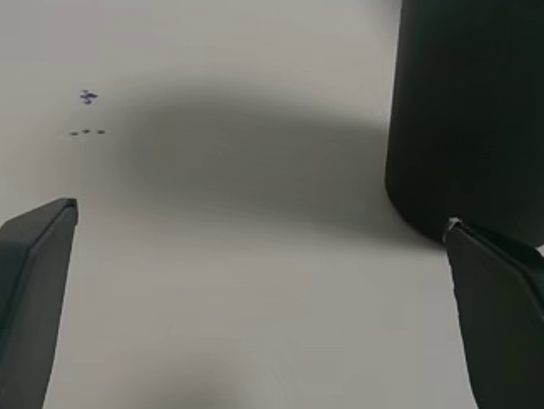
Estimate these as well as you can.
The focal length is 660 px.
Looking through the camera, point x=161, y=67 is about 30 centimetres away.
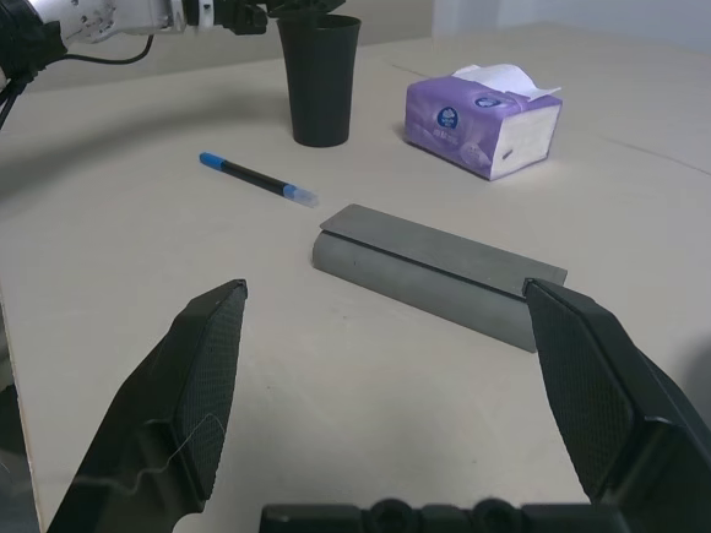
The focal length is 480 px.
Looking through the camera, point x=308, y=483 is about 22 centimetres away.
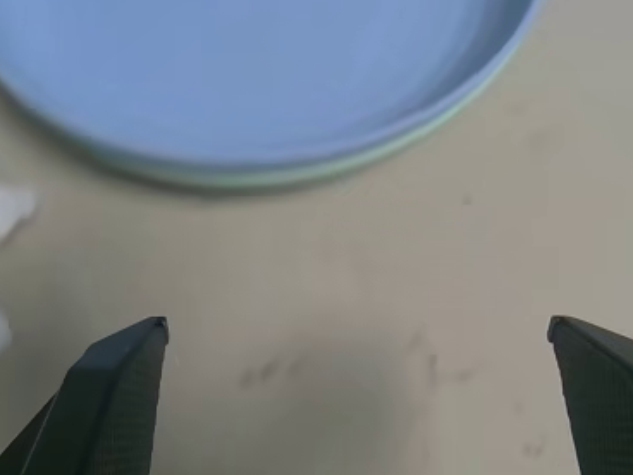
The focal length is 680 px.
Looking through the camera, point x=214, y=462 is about 19 centimetres away.
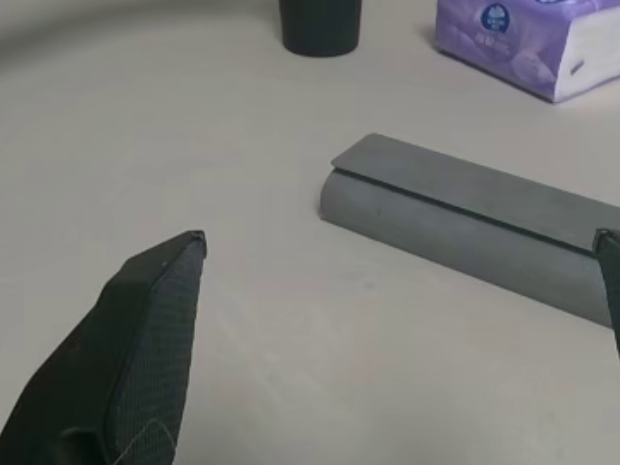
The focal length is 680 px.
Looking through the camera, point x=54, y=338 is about 29 centimetres away.
